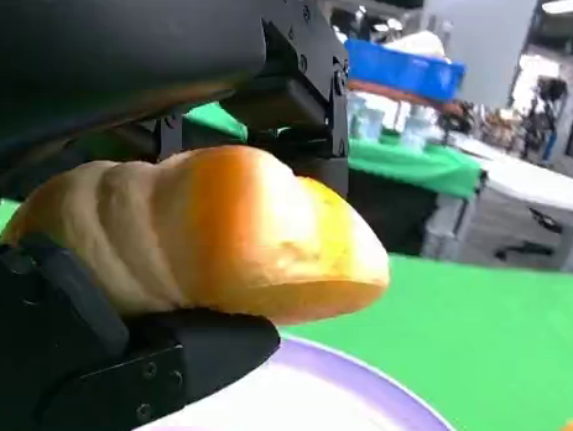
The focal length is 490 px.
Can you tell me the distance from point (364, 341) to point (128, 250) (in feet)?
0.934

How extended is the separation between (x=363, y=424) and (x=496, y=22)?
117.1cm

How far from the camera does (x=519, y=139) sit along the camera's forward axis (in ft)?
15.159

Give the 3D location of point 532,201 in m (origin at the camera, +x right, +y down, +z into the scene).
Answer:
(0.455, -0.027, 0.909)

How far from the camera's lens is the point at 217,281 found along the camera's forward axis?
0.314 feet

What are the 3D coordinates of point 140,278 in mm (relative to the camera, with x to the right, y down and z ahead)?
(-29, 12, 96)

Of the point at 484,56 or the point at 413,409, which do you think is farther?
the point at 484,56

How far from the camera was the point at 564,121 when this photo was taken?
14.731 ft

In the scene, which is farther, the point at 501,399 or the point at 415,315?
the point at 415,315

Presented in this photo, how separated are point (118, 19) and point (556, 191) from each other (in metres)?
1.106

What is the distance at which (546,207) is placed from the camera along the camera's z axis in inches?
36.02

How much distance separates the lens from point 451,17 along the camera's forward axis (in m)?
1.344

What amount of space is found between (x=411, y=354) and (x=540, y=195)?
0.712 meters

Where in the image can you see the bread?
(207,235)

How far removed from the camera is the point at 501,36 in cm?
113.9

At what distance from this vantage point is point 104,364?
85 mm

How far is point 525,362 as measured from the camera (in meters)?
0.374

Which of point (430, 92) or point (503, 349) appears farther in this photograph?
point (430, 92)
